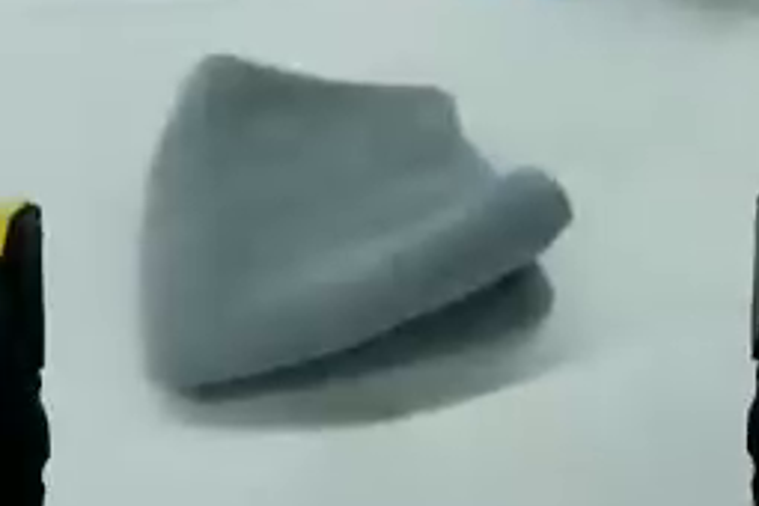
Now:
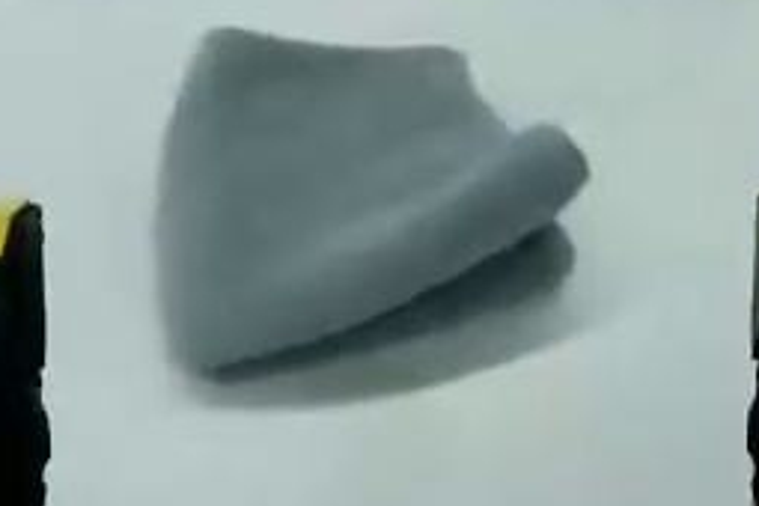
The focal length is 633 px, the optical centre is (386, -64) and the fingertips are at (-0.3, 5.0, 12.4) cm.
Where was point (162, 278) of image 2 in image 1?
[147, 296]
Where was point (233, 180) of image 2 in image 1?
[223, 203]
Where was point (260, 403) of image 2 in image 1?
[243, 423]
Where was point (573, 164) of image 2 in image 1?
[557, 207]
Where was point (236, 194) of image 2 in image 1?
[225, 218]
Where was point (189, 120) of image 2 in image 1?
[180, 143]
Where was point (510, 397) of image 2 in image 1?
[492, 428]
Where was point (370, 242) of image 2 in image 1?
[355, 273]
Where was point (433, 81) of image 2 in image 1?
[421, 120]
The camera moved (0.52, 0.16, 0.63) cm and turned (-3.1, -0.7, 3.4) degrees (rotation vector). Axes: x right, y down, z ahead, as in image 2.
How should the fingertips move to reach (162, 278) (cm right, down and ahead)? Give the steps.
Match in image 1: (147, 296)
Lens distortion: noticeable, but triangulation still works here
Without the rotation = (147, 296) rotated by (3.1, 0.7, -3.4) degrees = (183, 263)
Parallax in x = 183 − 162 = 21 px
Pixels from centre = 183 − 386 = -203 px
Depth = (focal length × move right − pixels from centre × move ahead) / parallax = (633 × 0.52 − (-203) × 0.63) / 21 = (329.16 − (-127.89)) / 21 = 457.05 / 21 = 21.8 cm
Right of the camera ≈ -9.1 cm
Down from the camera ≈ 13.9 cm
From the fingertips = (right, down, depth) − fingertips = (-9.1, 13.9, 21.8) − (-0.3, 5.0, 12.4) = (-8.8, 8.9, 9.4) cm
Would closing now pinch that exact spot? no
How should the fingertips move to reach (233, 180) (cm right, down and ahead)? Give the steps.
Match in image 1: (223, 203)
Lens distortion: noticeable, but triangulation still works here
Without the rotation = (223, 203) rotated by (3.1, 0.7, -3.4) degrees = (249, 171)
Parallax in x = 249 − 233 = 16 px
Pixels from centre = 249 − 386 = -137 px
Depth = (focal length × move right − pixels from centre × move ahead) / parallax = (633 × 0.52 − (-137) × 0.63) / 16 = (329.16 − (-86.31)) / 16 = 415.47 / 16 = 26.0 cm
Right of the camera ≈ -6.7 cm
Down from the camera ≈ 10.7 cm
From the fingertips = (right, down, depth) − fingertips = (-6.7, 10.7, 26.0) − (-0.3, 5.0, 12.4) = (-6.4, 5.7, 13.6) cm
Would closing now pinch that exact spot? no
